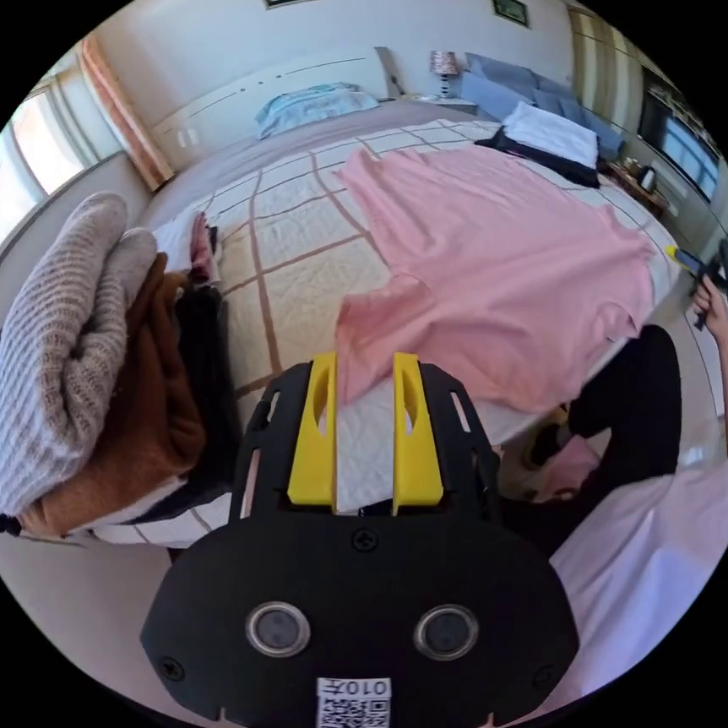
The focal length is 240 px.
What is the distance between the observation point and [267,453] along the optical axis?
0.235 feet

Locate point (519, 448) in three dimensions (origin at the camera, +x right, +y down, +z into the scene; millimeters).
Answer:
(635, 342, 813)

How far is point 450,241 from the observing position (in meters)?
0.36

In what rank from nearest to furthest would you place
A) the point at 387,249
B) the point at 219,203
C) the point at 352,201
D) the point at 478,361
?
the point at 478,361
the point at 387,249
the point at 352,201
the point at 219,203

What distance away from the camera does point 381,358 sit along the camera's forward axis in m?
0.29

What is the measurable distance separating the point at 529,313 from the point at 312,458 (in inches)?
13.67

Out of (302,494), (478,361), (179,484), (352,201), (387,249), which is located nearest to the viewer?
(302,494)

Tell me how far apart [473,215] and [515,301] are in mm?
220

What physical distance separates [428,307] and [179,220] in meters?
0.56

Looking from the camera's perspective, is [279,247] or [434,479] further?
[279,247]

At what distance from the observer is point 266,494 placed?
6.1cm

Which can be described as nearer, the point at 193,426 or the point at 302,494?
the point at 302,494

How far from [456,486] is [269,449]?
0.06 meters

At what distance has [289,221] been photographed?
0.46 meters

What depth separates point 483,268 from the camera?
0.32 m

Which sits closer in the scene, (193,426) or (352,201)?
(193,426)

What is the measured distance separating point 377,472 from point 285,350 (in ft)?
0.66

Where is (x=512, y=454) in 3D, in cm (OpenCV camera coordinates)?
(59.8, 36.5, 81.1)

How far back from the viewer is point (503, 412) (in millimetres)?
269

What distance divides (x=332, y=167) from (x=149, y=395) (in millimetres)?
766

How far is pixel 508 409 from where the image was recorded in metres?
0.27

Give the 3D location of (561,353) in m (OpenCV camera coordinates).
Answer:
(0.282, -0.014, 0.271)

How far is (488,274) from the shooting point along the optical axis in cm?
31.6
